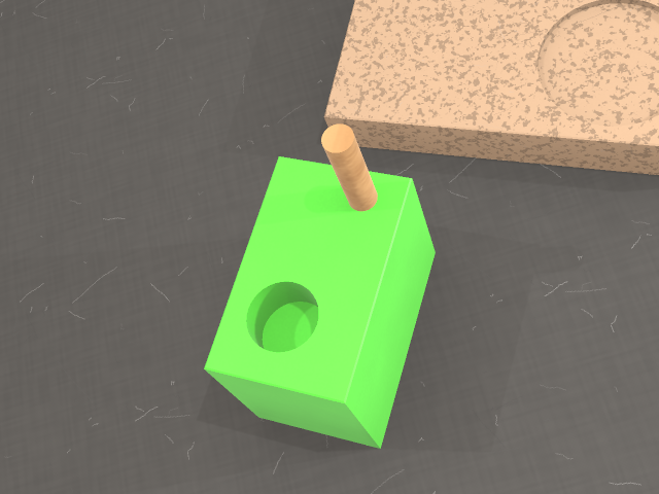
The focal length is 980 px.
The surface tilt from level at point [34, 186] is 0 deg.
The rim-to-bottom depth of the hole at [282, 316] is 17 mm.
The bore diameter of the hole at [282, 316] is 23 mm.
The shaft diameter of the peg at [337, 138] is 9 mm.
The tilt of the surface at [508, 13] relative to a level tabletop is 0 deg.
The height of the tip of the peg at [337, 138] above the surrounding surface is 37 mm.
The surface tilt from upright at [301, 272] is 90 deg.
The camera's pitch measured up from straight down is 27 deg.
